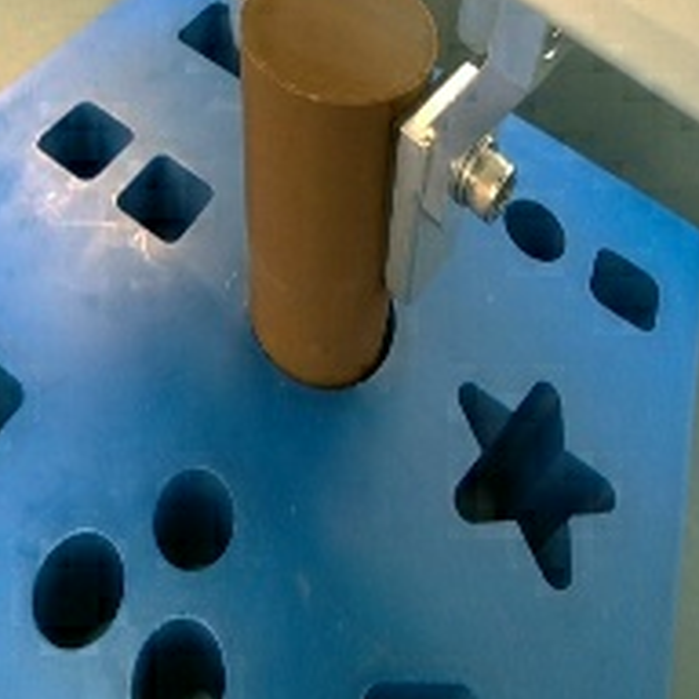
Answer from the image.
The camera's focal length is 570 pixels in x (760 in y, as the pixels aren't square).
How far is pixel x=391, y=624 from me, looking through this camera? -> Looks like 5.2 inches.
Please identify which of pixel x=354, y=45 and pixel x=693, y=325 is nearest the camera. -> Pixel x=354, y=45 is nearer the lens.
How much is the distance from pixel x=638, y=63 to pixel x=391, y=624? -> approx 3.9 inches
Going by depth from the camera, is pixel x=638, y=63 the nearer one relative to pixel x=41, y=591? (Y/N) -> Y
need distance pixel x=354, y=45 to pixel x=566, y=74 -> I get 8.7 inches.
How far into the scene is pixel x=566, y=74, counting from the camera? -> The camera is 11.4 inches from pixel x=566, y=74.
